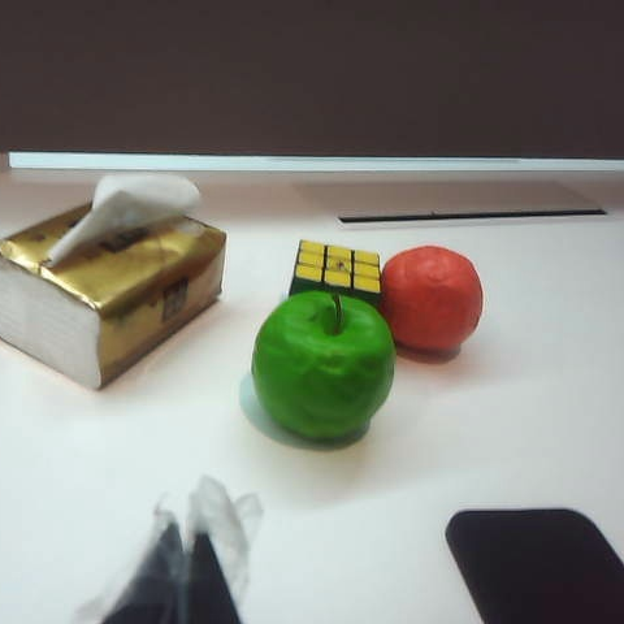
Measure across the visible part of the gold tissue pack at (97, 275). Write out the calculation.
True span ≈ 13.4 cm
Opposite edges: (9, 343), (173, 217)
Span in pixels = sqrt((173 - 9)^2 + (343 - 217)^2) = 207 px
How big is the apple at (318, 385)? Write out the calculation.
True span ≈ 8.0 cm
Opposite edges: (309, 439), (336, 294)
Span in pixels = sqrt((336 - 309)^2 + (439 - 294)^2) = 147 px
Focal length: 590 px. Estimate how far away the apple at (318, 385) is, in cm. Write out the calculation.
Distance from the camera = focal length * true span / span in pixels = 590 * 8.0 / 147 = 32.1 cm
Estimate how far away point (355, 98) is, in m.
0.656
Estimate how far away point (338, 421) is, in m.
0.313
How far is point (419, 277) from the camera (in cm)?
38.7
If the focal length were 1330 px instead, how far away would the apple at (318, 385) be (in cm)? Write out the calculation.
Distance from the camera = focal length * true span / span in pixels = 1330 * 8.0 / 147 = 72.4 cm
